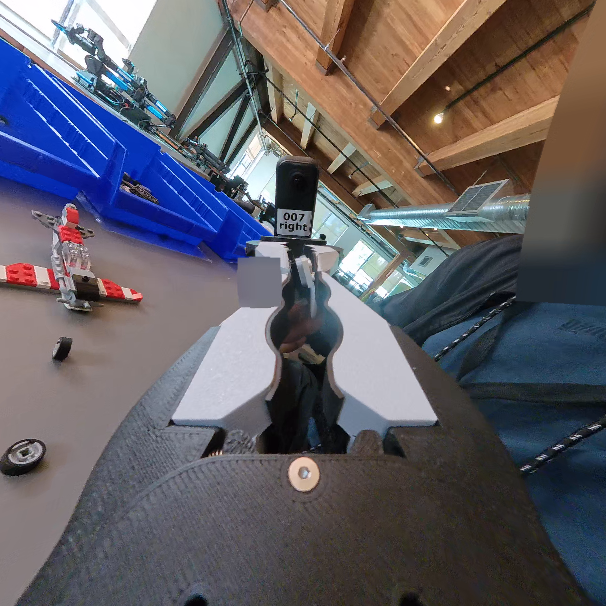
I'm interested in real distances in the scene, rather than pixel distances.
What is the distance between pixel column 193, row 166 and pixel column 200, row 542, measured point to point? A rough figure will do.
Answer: Approximately 290 cm.
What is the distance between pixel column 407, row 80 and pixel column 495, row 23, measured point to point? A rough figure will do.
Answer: Approximately 98 cm.
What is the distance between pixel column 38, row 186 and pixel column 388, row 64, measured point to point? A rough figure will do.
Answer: Approximately 473 cm.
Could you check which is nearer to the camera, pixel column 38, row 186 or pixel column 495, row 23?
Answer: The closer one is pixel column 38, row 186.
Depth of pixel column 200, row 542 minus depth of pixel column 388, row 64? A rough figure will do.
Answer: Just about -347 cm.
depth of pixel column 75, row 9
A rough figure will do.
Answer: That's 246 cm.
